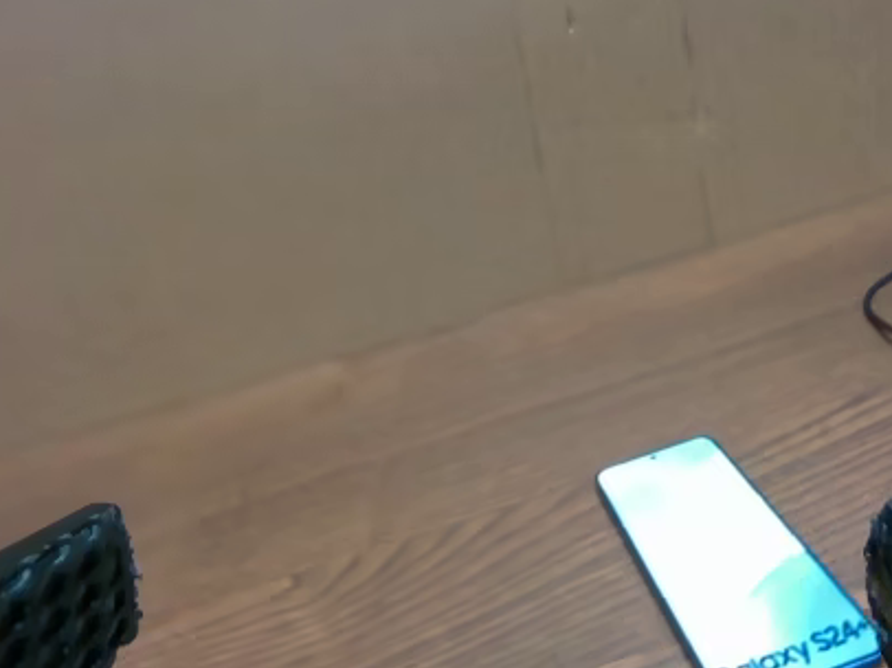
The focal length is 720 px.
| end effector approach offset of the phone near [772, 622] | 14.4 cm. |
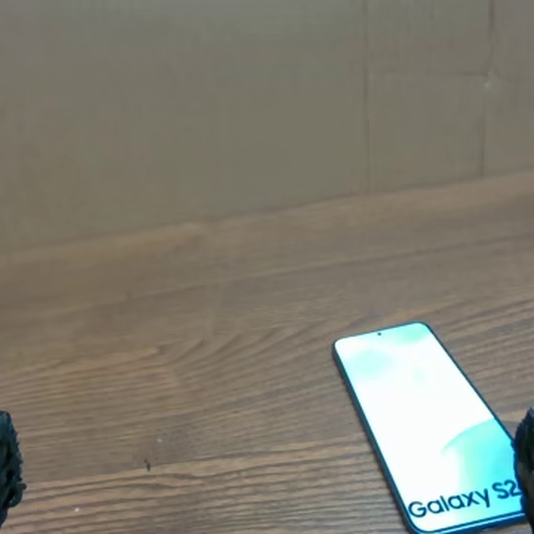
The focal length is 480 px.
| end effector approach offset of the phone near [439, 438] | 13.6 cm. |
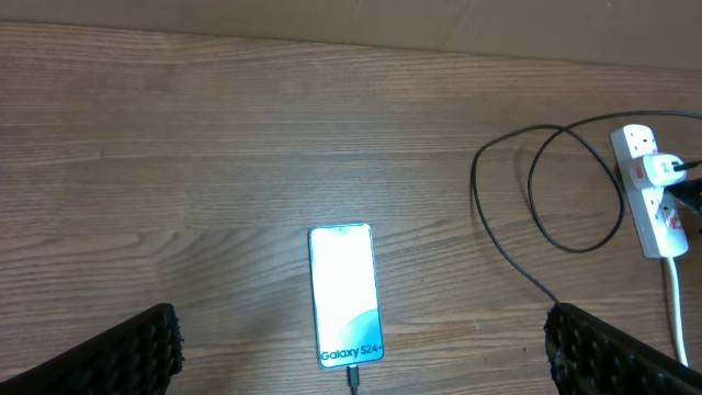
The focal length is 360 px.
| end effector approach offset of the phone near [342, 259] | 27.6 cm. |
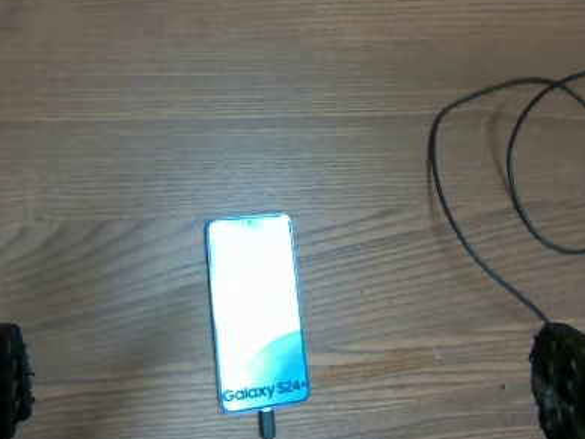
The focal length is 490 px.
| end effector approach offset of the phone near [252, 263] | 27.6 cm. |
